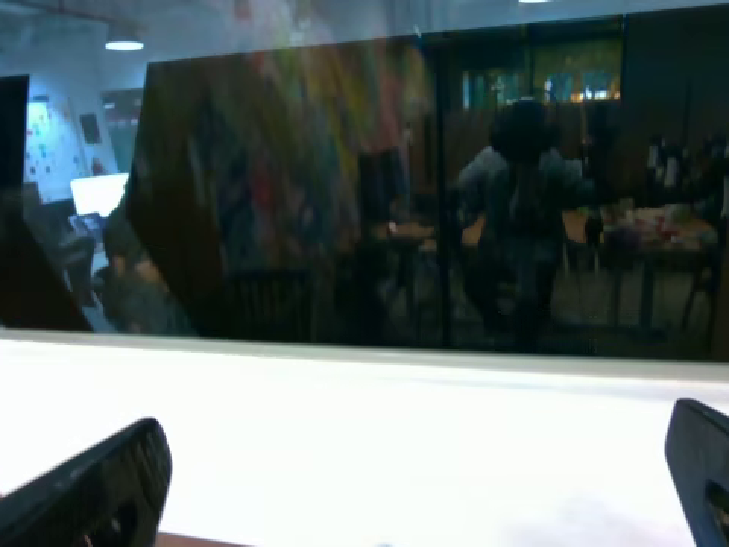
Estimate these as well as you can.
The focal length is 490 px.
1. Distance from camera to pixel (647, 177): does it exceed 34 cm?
Yep.
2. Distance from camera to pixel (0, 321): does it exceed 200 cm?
Nope.
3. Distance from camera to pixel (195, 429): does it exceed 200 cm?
Nope.
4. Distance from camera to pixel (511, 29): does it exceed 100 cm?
Nope.
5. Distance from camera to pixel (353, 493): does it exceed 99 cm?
Nope.
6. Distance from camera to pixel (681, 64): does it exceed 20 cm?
Yep.
